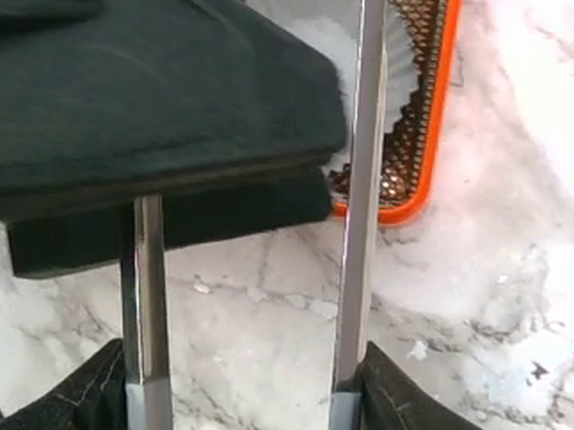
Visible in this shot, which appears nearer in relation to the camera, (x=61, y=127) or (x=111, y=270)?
(x=61, y=127)

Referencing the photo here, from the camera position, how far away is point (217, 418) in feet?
0.96

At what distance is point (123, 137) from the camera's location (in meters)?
0.09

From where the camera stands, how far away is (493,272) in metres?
0.28

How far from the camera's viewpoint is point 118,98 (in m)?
0.09

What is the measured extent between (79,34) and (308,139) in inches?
1.28

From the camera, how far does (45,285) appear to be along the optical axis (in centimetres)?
31.5

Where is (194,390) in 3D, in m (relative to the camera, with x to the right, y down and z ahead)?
(-0.040, 0.076, 0.297)

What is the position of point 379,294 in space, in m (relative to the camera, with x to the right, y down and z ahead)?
(0.038, 0.033, 0.285)

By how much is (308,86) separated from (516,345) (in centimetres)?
21.1

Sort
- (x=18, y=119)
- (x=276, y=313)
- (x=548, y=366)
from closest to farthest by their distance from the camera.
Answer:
(x=18, y=119) < (x=548, y=366) < (x=276, y=313)

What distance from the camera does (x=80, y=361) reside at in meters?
0.31

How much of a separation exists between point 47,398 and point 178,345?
0.636 feet

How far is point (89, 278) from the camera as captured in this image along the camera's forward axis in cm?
31.1

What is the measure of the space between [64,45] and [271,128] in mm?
29

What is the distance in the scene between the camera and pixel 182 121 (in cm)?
9.1

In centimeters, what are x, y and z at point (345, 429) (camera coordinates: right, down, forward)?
(1.0, 3.8, 12.2)

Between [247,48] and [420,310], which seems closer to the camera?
[247,48]

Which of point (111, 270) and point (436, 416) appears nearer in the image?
point (436, 416)

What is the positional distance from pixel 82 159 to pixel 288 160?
0.086 ft

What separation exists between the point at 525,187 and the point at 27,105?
227 millimetres

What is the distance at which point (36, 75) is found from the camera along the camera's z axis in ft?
0.29

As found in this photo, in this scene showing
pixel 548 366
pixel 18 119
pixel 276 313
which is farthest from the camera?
pixel 276 313
